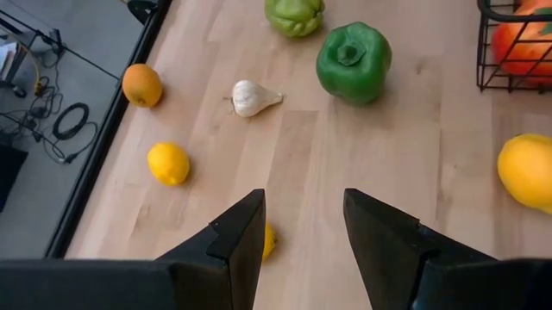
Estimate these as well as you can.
**Calling sorted(objects, key=lambda o: o.y) on pixel coordinates with y pointing down, which is first, the matt yellow lemon located at (523, 163) or the tomato located at (528, 51)?**
The tomato

**If the glossy green pepper located at (354, 60) were in the middle of the frame, which direction, right or left, would the camera turn to put the tomato located at (528, 51) there instead?**
Right

**Sweeping your eyes across the image from right to left, which do you reach first, the matt yellow lemon located at (523, 163) or the glossy green pepper located at (354, 60)?**
The matt yellow lemon

